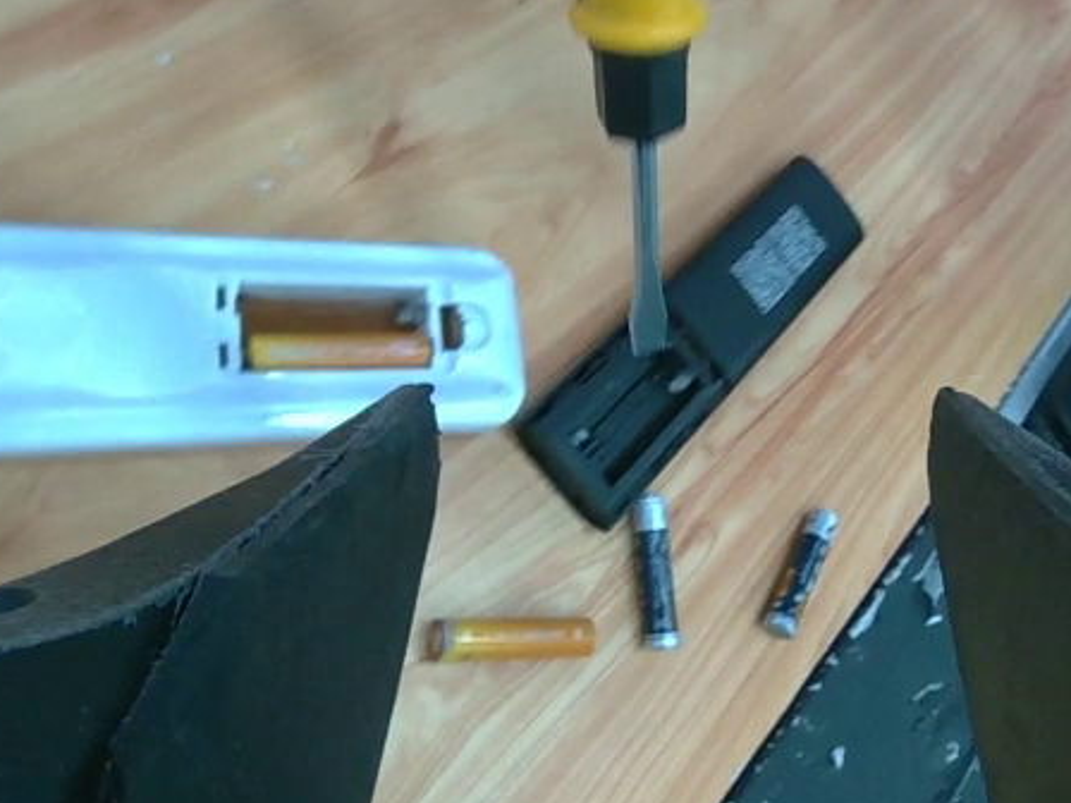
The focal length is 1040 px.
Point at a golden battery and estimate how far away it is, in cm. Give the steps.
Position in the image: (464, 639)
Endpoints: (429, 640), (594, 640)
Size in pixels = 594 - 429 = 165 px
Real size ≈ 4.3 cm
Depth = focal length · real size / size in pixels = 1040 · 4.3 / 165 = 27.1 cm
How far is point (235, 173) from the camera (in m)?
0.265
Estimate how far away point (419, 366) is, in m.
0.256
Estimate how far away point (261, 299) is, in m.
0.242
